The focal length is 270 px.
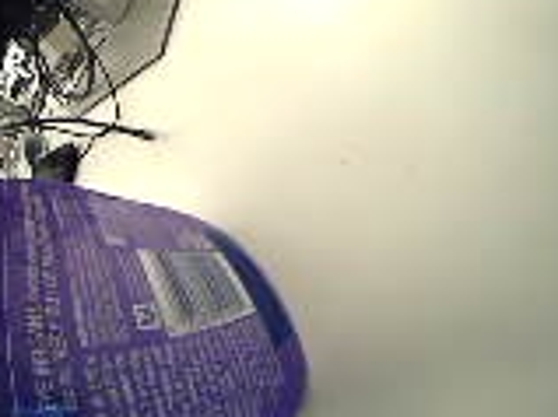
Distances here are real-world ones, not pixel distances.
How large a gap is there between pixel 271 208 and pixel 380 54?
79 mm

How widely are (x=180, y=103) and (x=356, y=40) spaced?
0.116 meters

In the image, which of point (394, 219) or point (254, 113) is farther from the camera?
point (254, 113)

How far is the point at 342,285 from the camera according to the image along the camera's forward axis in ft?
0.322

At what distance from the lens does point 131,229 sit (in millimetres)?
80

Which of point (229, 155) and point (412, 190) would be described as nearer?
point (412, 190)

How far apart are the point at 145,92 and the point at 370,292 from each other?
0.207 meters

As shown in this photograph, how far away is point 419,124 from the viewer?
9.1 centimetres

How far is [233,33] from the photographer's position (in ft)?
0.481

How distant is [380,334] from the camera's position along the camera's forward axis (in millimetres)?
89

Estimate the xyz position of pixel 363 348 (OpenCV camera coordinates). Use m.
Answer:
(0.030, 0.049, 0.091)

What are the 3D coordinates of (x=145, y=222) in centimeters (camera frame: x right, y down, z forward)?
(-4.5, 0.6, 8.7)

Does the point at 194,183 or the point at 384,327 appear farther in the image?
the point at 194,183

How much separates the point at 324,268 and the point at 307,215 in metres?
0.021

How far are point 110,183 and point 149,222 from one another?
13.7cm

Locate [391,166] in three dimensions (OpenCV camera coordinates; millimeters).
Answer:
(40, -13, 95)

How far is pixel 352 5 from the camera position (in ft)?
0.352

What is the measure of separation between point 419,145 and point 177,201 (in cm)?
12.2

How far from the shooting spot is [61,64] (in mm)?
355

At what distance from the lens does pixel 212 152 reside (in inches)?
5.47

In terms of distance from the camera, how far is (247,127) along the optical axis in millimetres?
129
